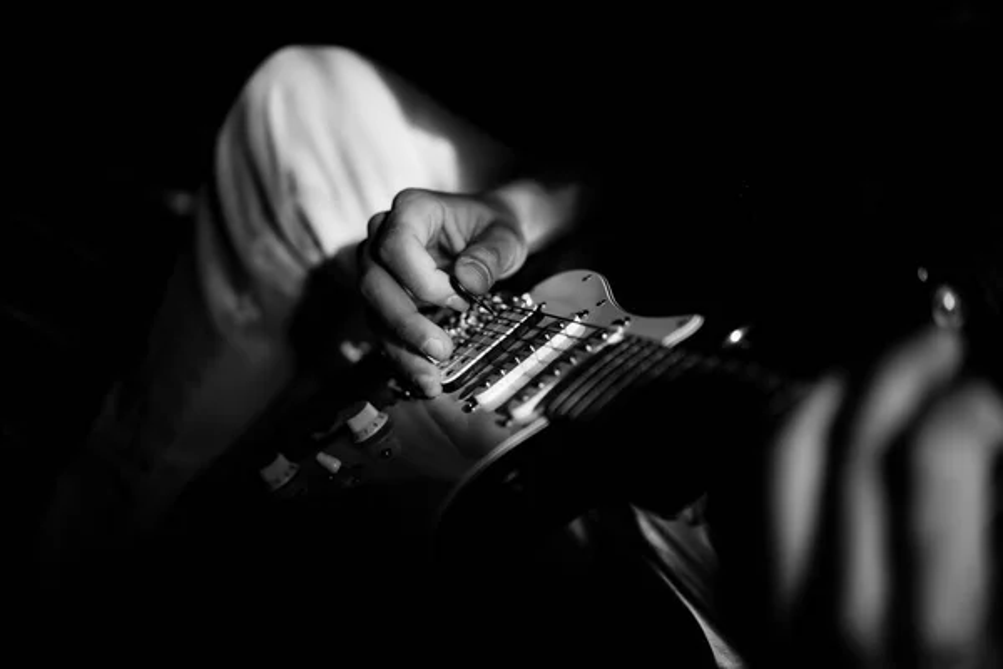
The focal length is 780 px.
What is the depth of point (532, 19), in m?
0.676
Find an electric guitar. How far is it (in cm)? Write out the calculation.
Position in the image: (530, 415)
Edge pixels: (239, 455), (806, 380)
Size in pixels = sqrt((806 - 239)^2 + (455 - 380)^2) = 572 px
Real size: about 31.8 cm
Distance from the camera = focal length * real size / size in pixels = 780 * 31.8 / 572 = 43.4 cm
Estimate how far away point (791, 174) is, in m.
0.430
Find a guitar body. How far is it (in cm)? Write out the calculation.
Position in the image: (470, 398)
Edge pixels: (286, 492), (694, 315)
Size in pixels = sqrt((694 - 286)^2 + (492 - 315)^2) = 445 px
Real size: about 26.4 cm
Distance from the camera = focal length * real size / size in pixels = 780 * 26.4 / 445 = 46.3 cm
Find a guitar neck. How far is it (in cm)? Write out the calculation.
Position in the image: (662, 373)
Edge pixels: (552, 393), (799, 380)
Size in pixels = sqrt((799 - 552)^2 + (393 - 380)^2) = 247 px
Real size: about 12.8 cm
Distance from the camera = focal length * real size / size in pixels = 780 * 12.8 / 247 = 40.4 cm
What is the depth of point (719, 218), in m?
0.467
